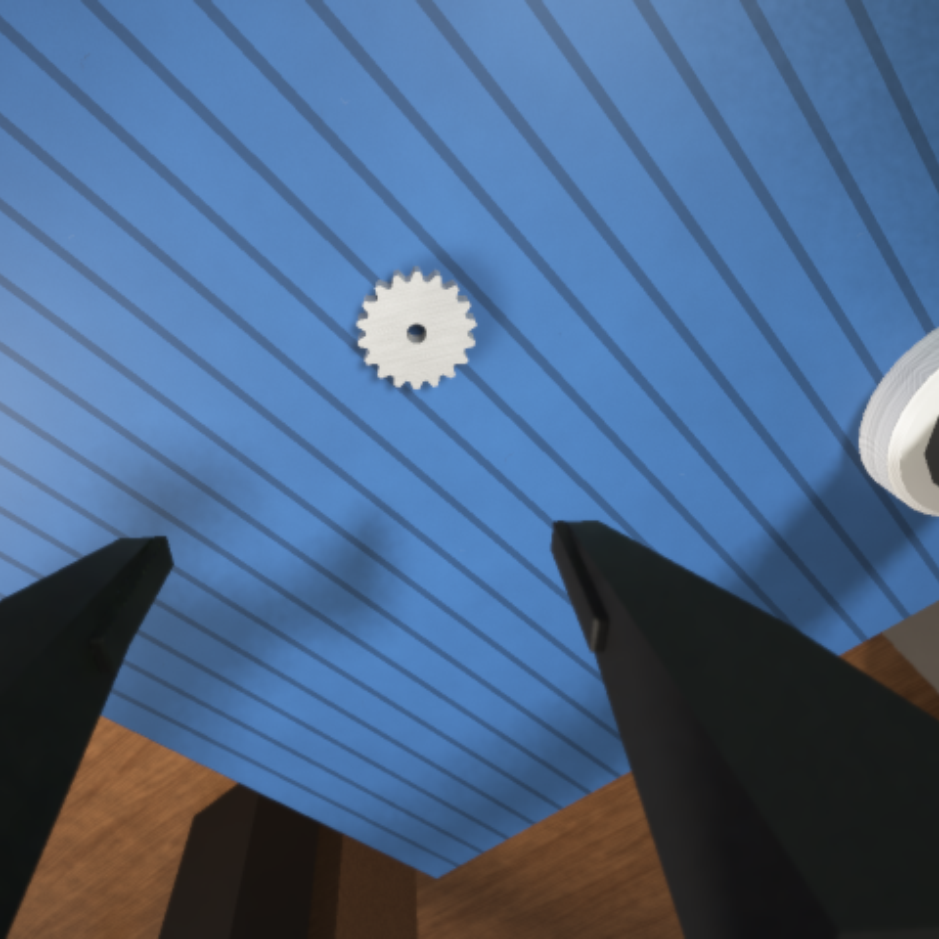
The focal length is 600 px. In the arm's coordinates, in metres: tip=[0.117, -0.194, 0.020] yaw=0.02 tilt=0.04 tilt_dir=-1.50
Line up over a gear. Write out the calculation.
Gear: pixel (405, 312)
Going straight down, the gripper lands at: (377, 353)
Error right in the picture ~ 0.011 m
Error up in the picture ~ 0.015 m
Picture right, in the arm's axes = (cos(yaw), sin(yaw)) = (cos(0.02), sin(0.02)) = (1.000, 0.020)
Picture up, in the arm's axes = (-sin(yaw), cos(yaw)) = (-0.020, 1.000)
Move = error right * picture right + error up * picture up = 0.011 * (1.000, 0.020) + 0.015 * (-0.020, 1.000) = (0.011, 0.015) m
Goal = tip + move = (0.117, -0.194) + (0.011, 0.015) = (0.128, -0.179) m
Length of the move = sqrt(0.011**2 + 0.015**2) = 0.019 m
Lined up before moving (within 0.02 m)? 0.019 < 0.02, so yes
